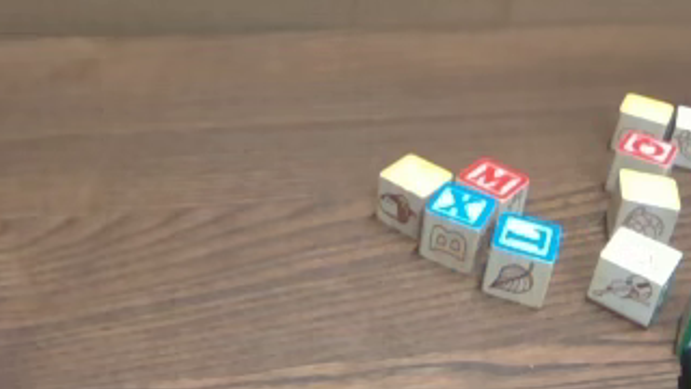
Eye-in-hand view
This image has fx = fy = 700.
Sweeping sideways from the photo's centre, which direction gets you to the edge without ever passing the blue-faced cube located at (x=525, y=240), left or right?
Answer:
left
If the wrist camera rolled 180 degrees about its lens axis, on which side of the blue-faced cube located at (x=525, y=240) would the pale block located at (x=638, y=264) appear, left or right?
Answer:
left
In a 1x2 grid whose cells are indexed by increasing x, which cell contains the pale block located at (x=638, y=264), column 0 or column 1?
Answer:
column 1
